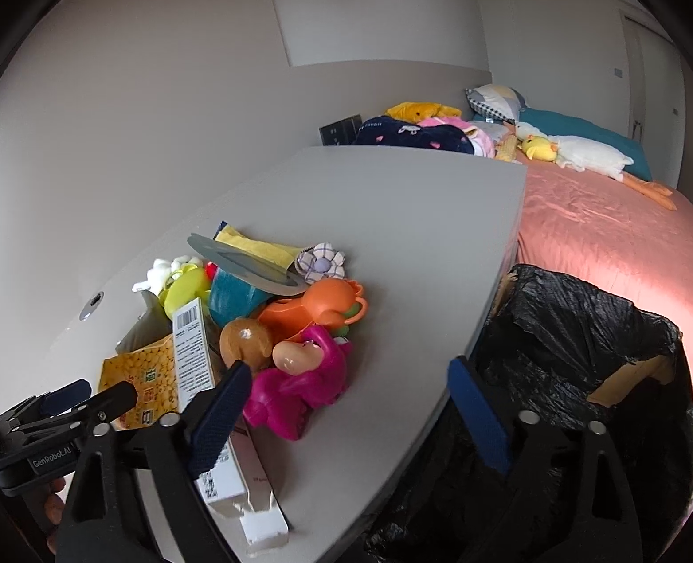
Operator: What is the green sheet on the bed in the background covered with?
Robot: The sheet on the bed is pink, not green, and it has pillows and soft toys on it.
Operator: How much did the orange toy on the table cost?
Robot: Can't tell from the photo.
Operator: From where the camera is, is point (254, 456) the more distant one compared to the spot at (139, 380)?
Robot: No.
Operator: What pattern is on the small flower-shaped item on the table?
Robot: It has a checked pattern of crossing lines.
